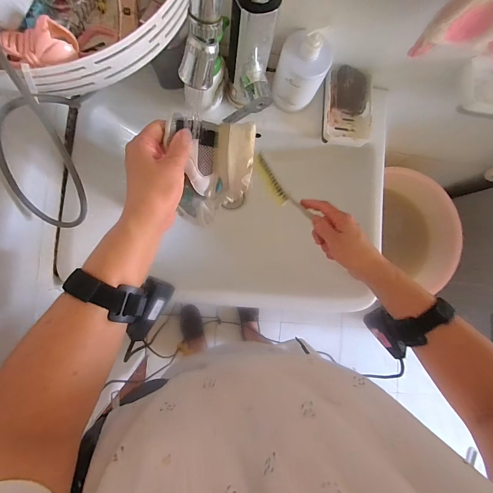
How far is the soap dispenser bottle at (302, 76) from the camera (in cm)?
48.8
